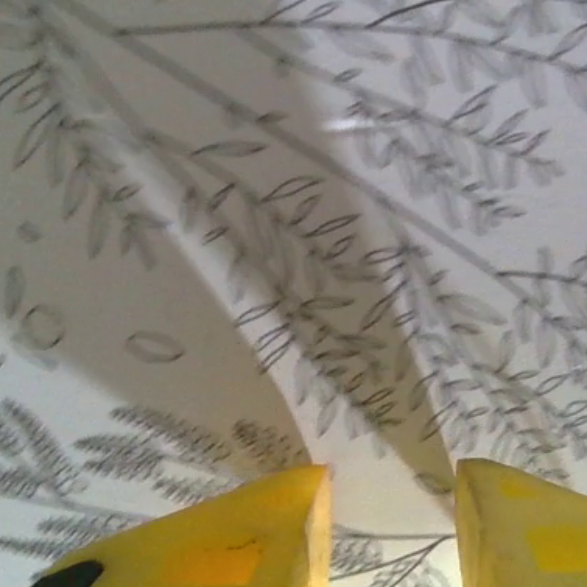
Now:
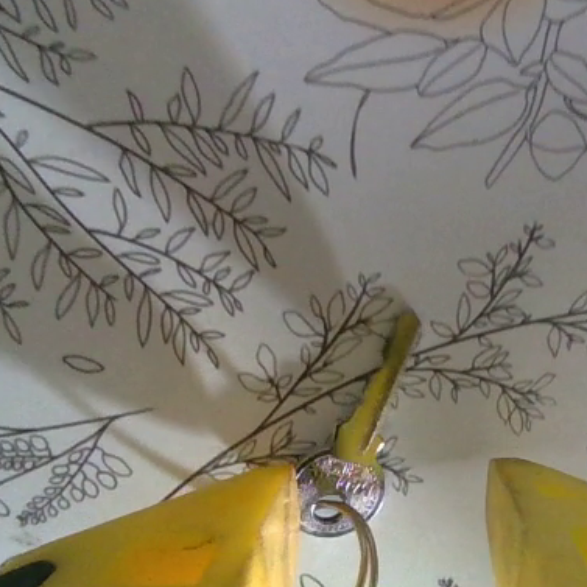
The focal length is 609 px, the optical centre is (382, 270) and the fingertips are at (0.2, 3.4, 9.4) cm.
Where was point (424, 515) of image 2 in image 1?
out of view
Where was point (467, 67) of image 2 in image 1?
out of view
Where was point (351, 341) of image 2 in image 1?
out of view
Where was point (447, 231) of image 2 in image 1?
out of view
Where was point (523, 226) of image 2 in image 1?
out of view
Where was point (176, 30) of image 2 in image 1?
out of view
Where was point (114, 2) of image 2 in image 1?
[549, 170]
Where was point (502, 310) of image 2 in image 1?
out of view
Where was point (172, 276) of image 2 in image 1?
[534, 416]
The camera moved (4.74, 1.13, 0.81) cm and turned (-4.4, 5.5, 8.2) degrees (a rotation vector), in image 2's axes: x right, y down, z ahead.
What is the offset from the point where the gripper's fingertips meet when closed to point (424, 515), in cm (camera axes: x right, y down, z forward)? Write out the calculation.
In image 1: out of view, so can't triangulate
Depth ≈ 10.4 cm
Right of the camera = (x - centre x) * depth / focal length = (424 - 382) * 10.4 / 609 = 0.7 cm
Down from the camera = (y - centre y) * depth / focal length = (515 - 270) * 10.4 / 609 = 4.2 cm
Offset = (right, down, depth) - fingertips = (0.7, 4.2, 10.4) - (0.2, 3.4, 9.4) = (0.5, 0.8, 1.0) cm
Between the fingers? maybe
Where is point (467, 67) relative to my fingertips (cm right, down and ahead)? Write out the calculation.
In image 1: out of view, so can't triangulate
Depth ≈ 8.6 cm
Right of the camera = (x - centre x) * depth / focal length = (467 - 382) * 8.6 / 609 = 1.2 cm
Down from the camera = (y - centre y) * depth / focal length = (67 - 270) * 8.6 / 609 = -2.9 cm
Offset = (right, down, depth) - fingertips = (1.2, -2.9, 8.6) - (0.2, 3.4, 9.4) = (1.0, -6.3, -0.8) cm
Between the fingers? no
